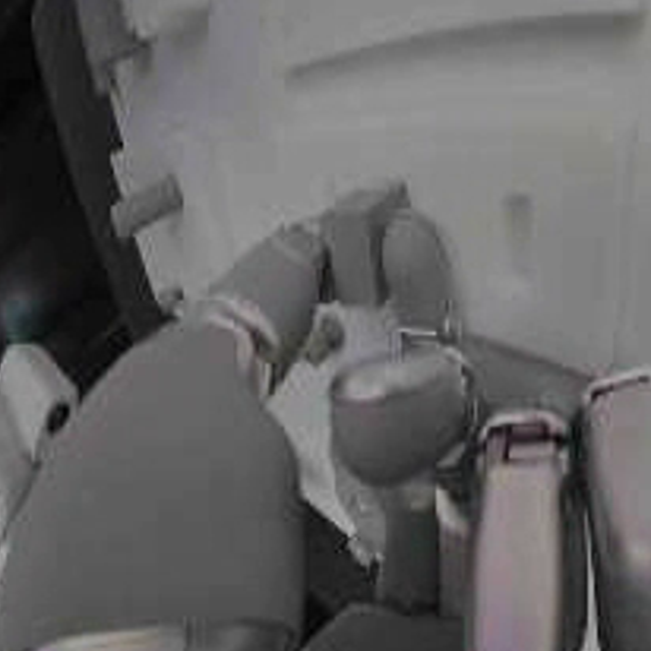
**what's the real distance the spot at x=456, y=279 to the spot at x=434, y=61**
approx. 4.8 centimeters

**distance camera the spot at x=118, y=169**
approx. 29.1 centimeters

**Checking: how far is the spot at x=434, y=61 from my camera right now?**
approx. 10.3 centimeters

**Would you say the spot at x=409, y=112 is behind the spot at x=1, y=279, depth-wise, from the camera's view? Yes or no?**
no

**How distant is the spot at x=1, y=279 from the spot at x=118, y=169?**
approx. 115.9 centimeters

